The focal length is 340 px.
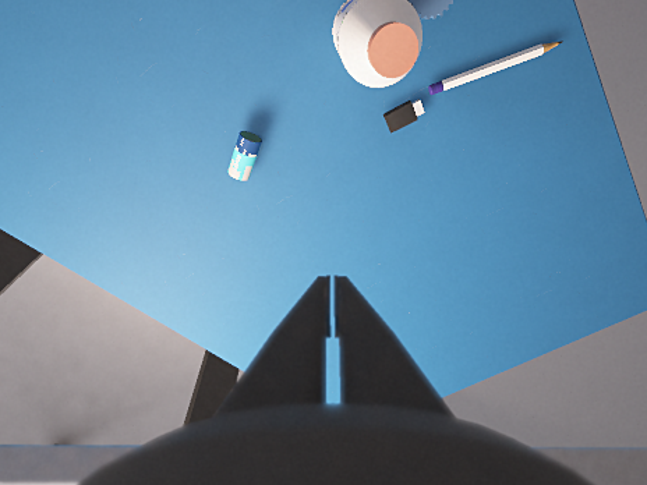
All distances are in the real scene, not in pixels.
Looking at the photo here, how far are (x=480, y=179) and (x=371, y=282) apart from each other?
0.213 m

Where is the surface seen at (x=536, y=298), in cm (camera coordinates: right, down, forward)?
(35.0, 9.3, 56.8)

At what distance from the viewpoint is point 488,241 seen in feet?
1.631

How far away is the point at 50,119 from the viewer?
0.382 metres

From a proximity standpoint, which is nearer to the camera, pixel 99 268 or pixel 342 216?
pixel 342 216

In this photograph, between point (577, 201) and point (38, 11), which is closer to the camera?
point (38, 11)

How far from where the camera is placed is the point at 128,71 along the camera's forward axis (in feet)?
1.173

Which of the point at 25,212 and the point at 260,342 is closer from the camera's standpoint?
the point at 25,212

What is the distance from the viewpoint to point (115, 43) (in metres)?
0.343

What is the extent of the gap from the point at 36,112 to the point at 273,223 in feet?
0.940

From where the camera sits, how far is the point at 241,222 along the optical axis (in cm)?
46.6

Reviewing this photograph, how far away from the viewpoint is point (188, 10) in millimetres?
329

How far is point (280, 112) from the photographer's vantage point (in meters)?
0.385

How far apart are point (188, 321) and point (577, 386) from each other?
2661 mm

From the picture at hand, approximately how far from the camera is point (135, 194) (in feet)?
1.437

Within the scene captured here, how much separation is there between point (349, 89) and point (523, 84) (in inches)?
7.47

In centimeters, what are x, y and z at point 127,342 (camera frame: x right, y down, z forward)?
(-106.5, 54.2, 187.3)
